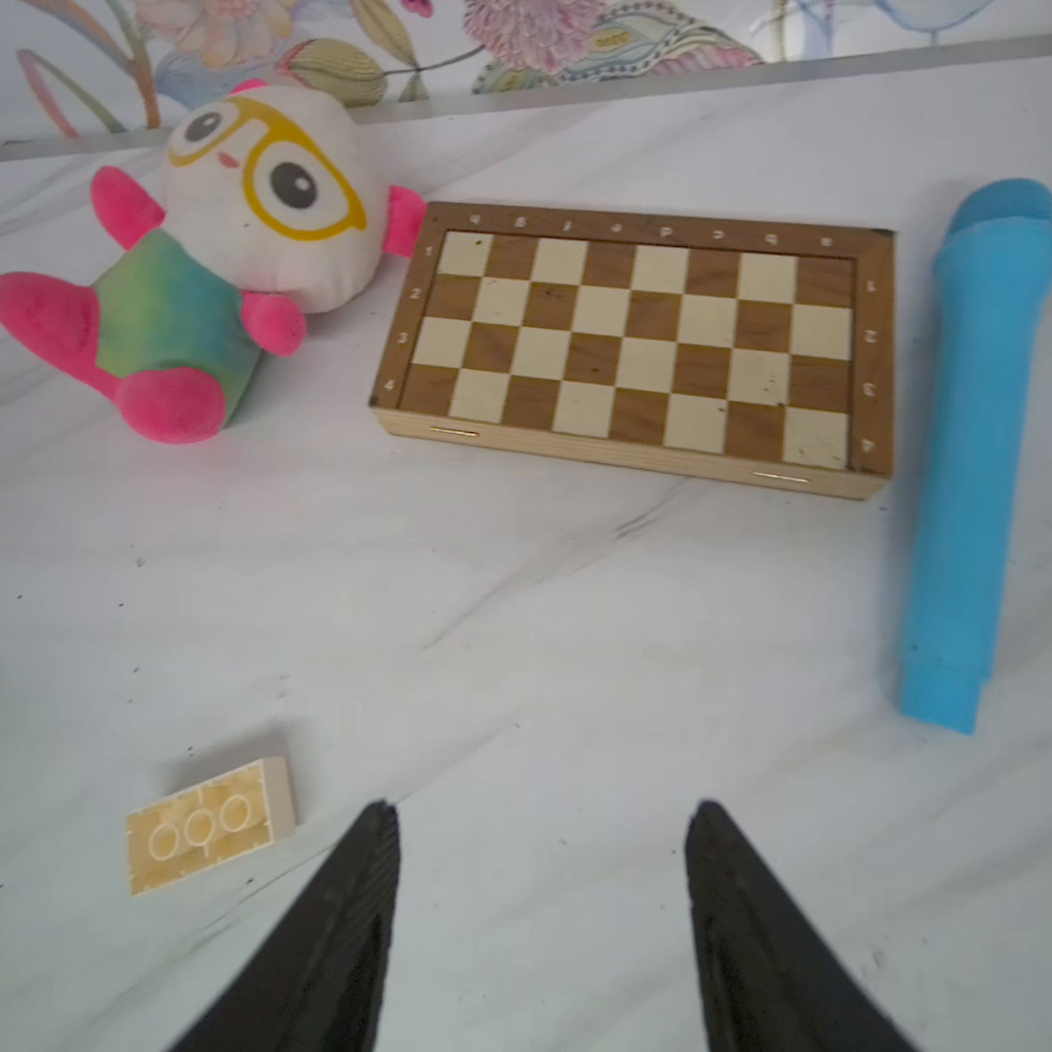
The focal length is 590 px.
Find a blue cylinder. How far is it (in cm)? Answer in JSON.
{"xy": [999, 260], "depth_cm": 25.5}
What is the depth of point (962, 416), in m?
0.247
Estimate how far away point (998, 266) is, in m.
0.255
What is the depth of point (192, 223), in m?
0.282
